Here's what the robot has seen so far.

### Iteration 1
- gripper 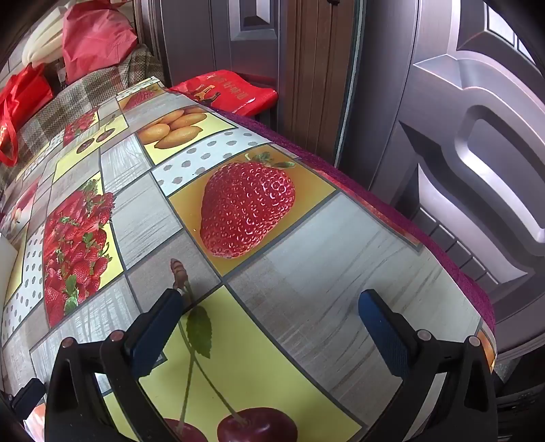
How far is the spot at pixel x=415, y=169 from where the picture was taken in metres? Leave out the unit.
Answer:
0.329

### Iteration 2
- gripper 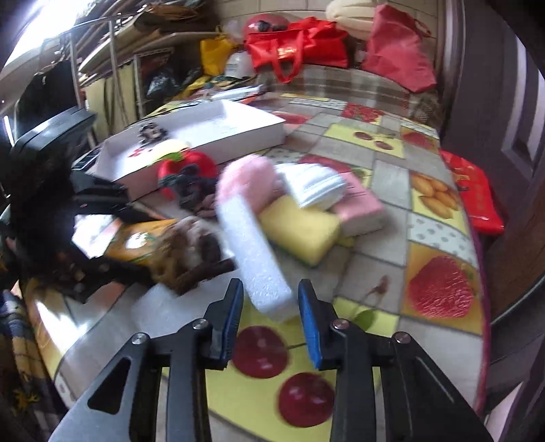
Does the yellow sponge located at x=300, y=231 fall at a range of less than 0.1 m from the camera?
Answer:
no
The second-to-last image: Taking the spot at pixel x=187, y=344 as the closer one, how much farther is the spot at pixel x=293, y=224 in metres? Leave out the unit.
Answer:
0.038
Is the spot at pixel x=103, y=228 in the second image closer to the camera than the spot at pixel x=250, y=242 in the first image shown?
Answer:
no

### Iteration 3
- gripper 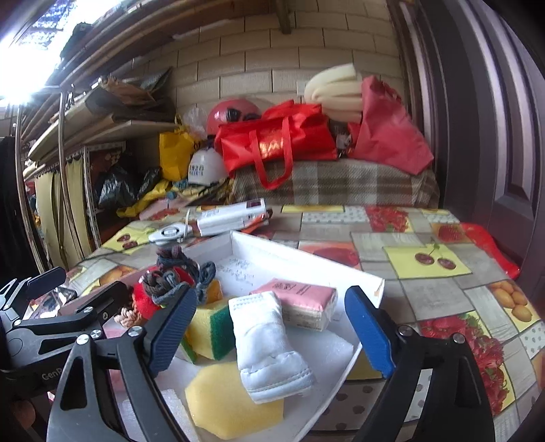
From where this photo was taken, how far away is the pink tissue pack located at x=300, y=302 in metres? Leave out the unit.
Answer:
0.159
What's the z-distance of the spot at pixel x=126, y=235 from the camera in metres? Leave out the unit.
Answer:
0.430
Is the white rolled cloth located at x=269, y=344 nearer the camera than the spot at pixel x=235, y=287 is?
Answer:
yes
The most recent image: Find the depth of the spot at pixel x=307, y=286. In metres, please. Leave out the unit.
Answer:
0.187
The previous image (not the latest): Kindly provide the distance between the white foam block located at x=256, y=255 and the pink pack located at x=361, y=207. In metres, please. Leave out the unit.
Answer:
0.111
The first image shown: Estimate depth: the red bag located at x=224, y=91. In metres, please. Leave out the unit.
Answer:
0.504
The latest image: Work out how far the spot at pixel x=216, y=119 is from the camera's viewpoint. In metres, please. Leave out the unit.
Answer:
0.750
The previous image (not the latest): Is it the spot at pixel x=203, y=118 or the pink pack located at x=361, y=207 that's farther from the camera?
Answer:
spot at pixel x=203, y=118
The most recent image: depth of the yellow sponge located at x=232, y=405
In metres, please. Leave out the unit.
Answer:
0.099
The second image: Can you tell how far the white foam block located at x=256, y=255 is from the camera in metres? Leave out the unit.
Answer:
0.119
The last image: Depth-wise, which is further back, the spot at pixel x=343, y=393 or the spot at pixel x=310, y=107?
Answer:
spot at pixel x=310, y=107
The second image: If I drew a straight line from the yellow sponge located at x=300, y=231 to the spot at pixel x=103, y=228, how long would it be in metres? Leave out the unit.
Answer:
0.238
